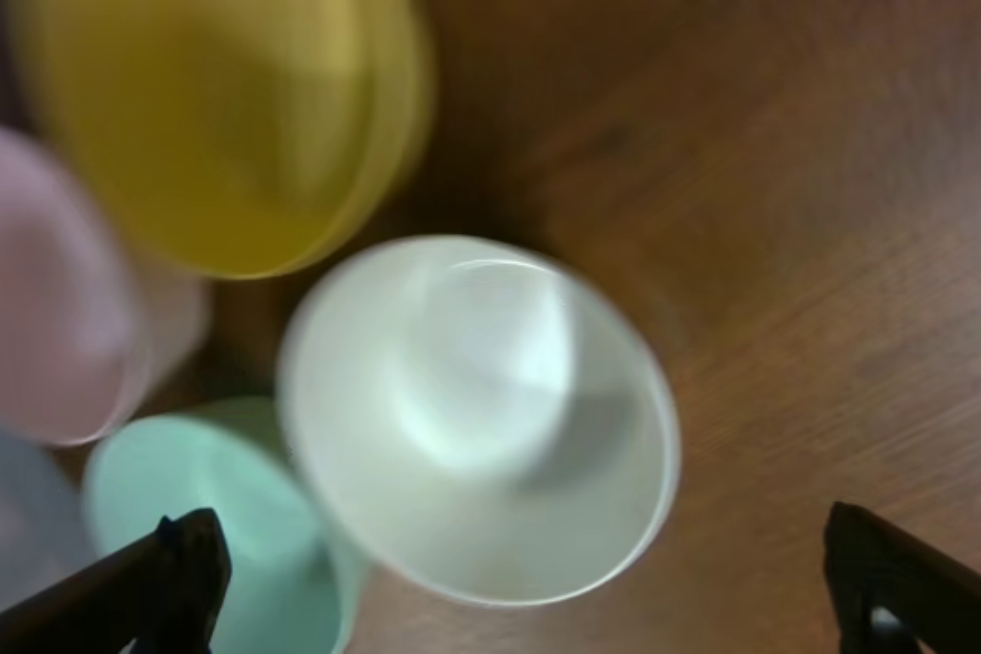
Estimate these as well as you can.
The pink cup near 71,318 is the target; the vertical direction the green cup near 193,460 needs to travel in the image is up.
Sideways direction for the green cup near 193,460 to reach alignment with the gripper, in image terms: right.
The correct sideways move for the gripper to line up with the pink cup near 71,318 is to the left.
